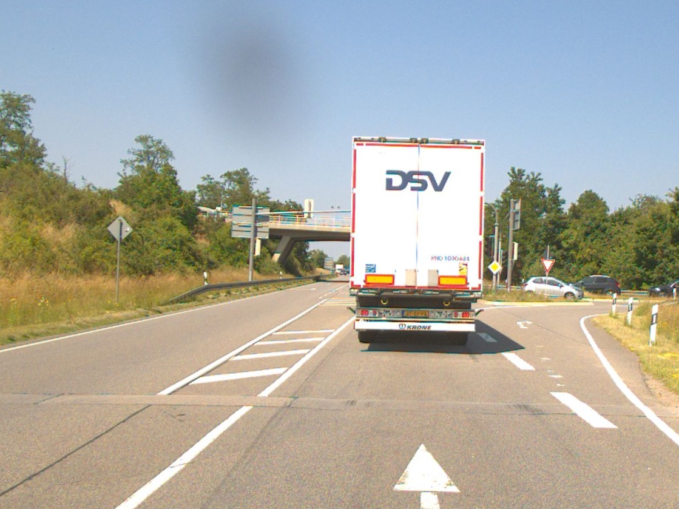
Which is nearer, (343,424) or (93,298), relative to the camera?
(343,424)

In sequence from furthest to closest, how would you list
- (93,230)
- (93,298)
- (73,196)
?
(73,196) > (93,230) > (93,298)

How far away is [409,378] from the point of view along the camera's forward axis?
14.4m

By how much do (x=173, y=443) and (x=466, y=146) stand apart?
11.2m

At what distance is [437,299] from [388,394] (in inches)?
379

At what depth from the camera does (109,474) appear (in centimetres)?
736

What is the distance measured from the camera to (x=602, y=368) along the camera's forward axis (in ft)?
53.2

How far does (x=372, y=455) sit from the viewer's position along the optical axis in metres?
8.22

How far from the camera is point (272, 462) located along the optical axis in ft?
26.1

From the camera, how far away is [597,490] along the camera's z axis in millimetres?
6933

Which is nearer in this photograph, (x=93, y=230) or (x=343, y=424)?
(x=343, y=424)

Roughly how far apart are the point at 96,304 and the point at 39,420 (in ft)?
86.8

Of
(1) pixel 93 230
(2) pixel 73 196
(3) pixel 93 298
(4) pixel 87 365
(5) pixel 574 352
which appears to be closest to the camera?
(4) pixel 87 365

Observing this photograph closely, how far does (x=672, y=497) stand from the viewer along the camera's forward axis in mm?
6709

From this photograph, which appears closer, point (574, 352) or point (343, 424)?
point (343, 424)

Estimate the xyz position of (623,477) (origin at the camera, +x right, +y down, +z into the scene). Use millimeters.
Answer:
(2174, 1626, 7326)

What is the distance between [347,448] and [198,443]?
1.35m

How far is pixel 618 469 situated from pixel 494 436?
67.9 inches

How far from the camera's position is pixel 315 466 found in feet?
25.1

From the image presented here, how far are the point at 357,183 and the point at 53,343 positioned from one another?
698 centimetres

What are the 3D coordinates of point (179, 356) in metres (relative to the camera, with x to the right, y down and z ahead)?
(-2.77, 1.70, 17.42)

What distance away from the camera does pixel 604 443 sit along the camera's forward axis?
348 inches

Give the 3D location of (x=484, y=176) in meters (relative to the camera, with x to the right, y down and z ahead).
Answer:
(2.76, -1.42, 18.57)
